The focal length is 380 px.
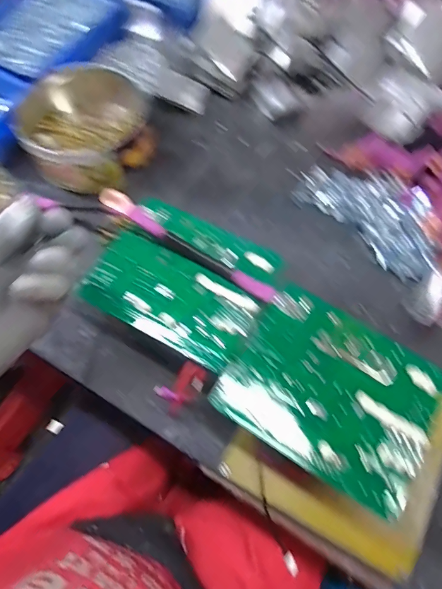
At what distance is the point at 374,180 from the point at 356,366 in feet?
0.861

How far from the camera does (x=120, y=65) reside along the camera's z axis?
1.758 feet

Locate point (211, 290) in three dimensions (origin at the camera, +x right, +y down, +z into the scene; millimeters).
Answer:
(-8, -4, 340)

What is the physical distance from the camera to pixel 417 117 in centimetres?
48.4

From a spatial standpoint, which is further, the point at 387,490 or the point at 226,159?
the point at 226,159

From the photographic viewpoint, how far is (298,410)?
292 mm

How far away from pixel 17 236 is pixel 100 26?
0.419 m

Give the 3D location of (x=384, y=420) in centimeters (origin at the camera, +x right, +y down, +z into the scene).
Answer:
(12.3, 9.5, 28.8)

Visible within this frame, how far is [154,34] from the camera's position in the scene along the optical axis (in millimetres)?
548

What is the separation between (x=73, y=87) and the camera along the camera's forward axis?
503 millimetres

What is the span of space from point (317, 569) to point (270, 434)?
26.7cm

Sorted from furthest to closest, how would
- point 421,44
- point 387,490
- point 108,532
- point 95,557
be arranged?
point 421,44
point 108,532
point 95,557
point 387,490

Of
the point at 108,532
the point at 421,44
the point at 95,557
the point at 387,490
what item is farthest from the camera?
the point at 421,44

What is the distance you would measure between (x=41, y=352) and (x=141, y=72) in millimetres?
410

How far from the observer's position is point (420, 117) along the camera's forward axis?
483mm

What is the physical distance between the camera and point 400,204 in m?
0.441

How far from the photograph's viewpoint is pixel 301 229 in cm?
45.5

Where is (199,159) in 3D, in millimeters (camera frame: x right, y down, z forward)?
(-28, -172, 487)

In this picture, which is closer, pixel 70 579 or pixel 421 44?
pixel 70 579

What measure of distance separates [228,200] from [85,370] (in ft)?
0.838

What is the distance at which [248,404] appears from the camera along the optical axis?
0.954ft

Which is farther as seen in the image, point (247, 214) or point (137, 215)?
point (247, 214)

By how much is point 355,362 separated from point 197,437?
6.39 inches
